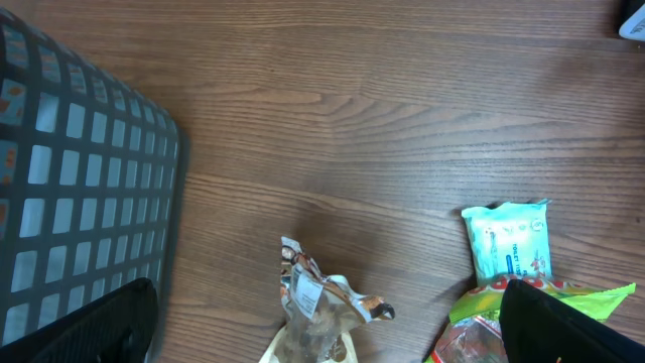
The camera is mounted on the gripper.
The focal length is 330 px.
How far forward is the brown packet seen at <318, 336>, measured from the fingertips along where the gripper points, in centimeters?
Approximately 14.4 centimeters
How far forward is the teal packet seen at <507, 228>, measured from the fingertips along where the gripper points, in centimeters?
Approximately 20.1 centimeters
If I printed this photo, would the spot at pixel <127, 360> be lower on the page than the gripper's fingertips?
Yes
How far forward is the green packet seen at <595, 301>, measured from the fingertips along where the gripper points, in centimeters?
Approximately 12.5 centimeters
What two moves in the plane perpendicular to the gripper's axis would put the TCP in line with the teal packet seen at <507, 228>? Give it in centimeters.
Right 18.3 centimeters; down 11.1 centimeters
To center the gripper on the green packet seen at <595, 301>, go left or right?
Right
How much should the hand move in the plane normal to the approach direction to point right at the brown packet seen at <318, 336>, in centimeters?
Left 0.4 centimeters; down 19.7 centimeters
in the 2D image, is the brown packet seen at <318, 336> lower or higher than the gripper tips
Lower
